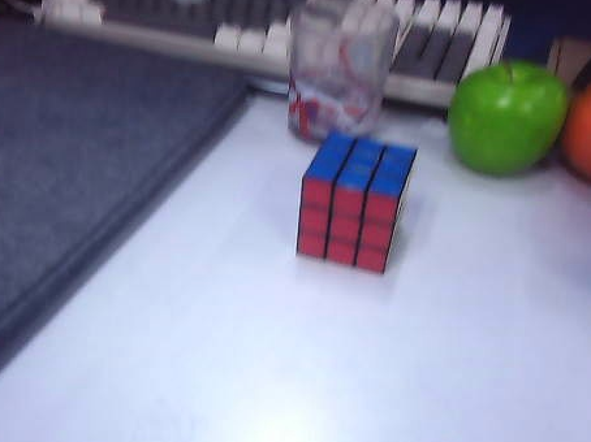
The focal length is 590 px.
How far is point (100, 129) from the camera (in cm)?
43.6
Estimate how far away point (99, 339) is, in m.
0.317
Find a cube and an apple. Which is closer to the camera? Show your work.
Cube: pixel (356, 178), depth ≈ 33.6 cm
Apple: pixel (507, 113), depth ≈ 40.7 cm
Depths: 33.6 < 40.7
Answer: cube
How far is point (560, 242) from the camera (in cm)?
39.4
